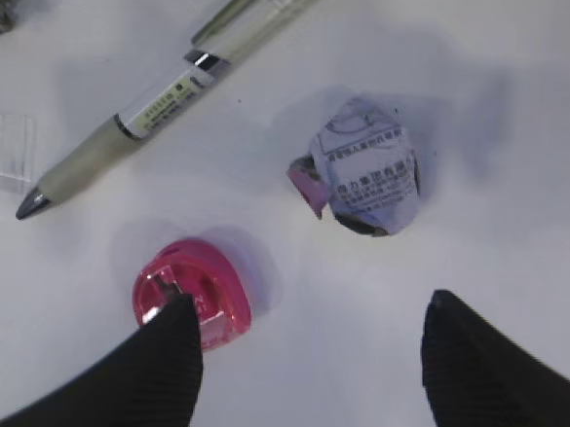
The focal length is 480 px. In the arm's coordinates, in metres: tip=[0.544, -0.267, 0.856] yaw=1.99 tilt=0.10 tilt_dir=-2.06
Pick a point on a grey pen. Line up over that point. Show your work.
Grey pen: pixel (147, 118)
Going straight down, the gripper lands at: (316, 219)
Error right in the picture: about -0.057 m
Error up in the picture: about 0.037 m
Picture right, in the arm's axes = (cos(yaw), sin(yaw)) = (cos(1.99), sin(1.99)) = (-0.407, 0.913)
Picture up, in the arm's axes = (-sin(yaw), cos(yaw)) = (-0.913, -0.407)
Move = error right * picture right + error up * picture up = -0.057 * (-0.407, 0.913) + 0.037 * (-0.913, -0.407) = (-0.011, -0.067) m
Target = tip + move = (0.544, -0.267) + (-0.011, -0.067) = (0.533, -0.334) m
Length of the move = sqrt((-0.011)^2 + (-0.067)^2) = 0.068 m
Lined up before the move (within 0.02 m)? 0.068 >= 0.02, so no
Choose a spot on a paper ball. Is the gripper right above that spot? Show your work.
Paper ball: pixel (368, 181)
Going straight down, the gripper lands at: (316, 219)
Error right in the picture: about 0.018 m
Error up in the picture: about 0.020 m
Picture right, in the arm's axes = (cos(yaw), sin(yaw)) = (cos(1.99), sin(1.99)) = (-0.407, 0.913)
Picture up, in the arm's axes = (-sin(yaw), cos(yaw)) = (-0.913, -0.407)
Move = error right * picture right + error up * picture up = 0.018 * (-0.407, 0.913) + 0.020 * (-0.913, -0.407) = (-0.026, 0.008) m
Target = tip + move = (0.544, -0.267) + (-0.026, 0.008) = (0.518, -0.259) m
Length of the move = sqrt((-0.026)^2 + 0.008^2) = 0.027 m
Lined up (within 0.02 m)? 0.027 >= 0.02, so no
